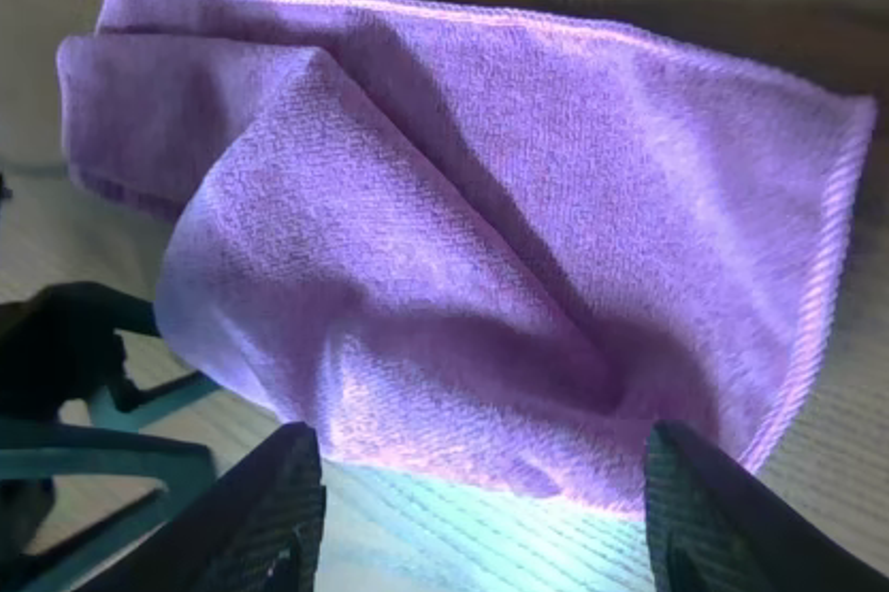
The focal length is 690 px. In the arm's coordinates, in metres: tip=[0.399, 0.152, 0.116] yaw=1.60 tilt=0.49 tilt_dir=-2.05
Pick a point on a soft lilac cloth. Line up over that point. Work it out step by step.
Soft lilac cloth: pixel (506, 203)
Spot straight below the gripper: (651, 265)
Offset right in the image ≈ -0.048 m
Offset up in the image ≈ 0.014 m
Image right, in the arm's axes = (cos(yaw), sin(yaw)) = (cos(1.60), sin(1.60)) = (-0.029, 1.000)
Image up, in the arm's axes = (-sin(yaw), cos(yaw)) = (-1.000, -0.029)
Move = offset right × image right + offset up × image up = -0.048 × (-0.029, 1.000) + 0.014 × (-1.000, -0.029) = (-0.013, -0.048) m
Target = tip + move = (0.399, 0.152) + (-0.013, -0.048) = (0.386, 0.104) m
Length of the move = √((-0.013)² + (-0.048)²) = 0.050 m
Lined up before moving (within 0.02 m)? 0.050 ≥ 0.02, so no
